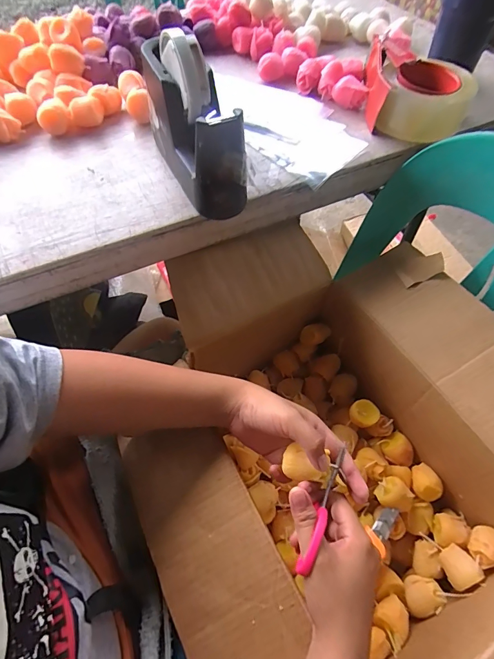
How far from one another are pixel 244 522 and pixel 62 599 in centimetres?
15.6

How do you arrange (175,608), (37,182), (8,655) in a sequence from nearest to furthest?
(8,655)
(175,608)
(37,182)

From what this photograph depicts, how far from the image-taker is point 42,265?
1.200 ft

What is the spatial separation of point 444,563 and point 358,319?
12.01 inches

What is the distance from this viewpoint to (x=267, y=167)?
0.451 meters

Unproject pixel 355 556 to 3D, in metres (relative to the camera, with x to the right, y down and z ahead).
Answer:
(0.087, 0.182, 0.293)

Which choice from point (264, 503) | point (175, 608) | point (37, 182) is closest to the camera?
point (175, 608)

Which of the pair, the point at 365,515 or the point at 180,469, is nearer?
the point at 180,469

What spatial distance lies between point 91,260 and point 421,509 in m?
0.497

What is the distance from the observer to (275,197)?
435 mm

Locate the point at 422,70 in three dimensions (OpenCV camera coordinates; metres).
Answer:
(0.230, -0.339, 0.479)

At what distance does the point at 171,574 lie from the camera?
35.1 centimetres

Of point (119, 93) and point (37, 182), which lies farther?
point (119, 93)

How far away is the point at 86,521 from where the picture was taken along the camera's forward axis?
0.400m

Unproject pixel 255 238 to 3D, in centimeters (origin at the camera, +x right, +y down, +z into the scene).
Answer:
(1.0, -11.5, 46.2)

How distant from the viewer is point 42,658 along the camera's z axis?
0.766 feet

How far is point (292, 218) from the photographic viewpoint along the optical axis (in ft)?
1.530

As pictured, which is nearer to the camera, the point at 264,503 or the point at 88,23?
the point at 264,503

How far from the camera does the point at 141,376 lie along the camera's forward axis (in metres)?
0.345

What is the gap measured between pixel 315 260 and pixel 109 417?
0.322 metres

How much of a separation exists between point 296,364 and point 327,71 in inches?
16.81

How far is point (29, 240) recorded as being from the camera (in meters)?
0.381

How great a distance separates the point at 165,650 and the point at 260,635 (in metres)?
0.107
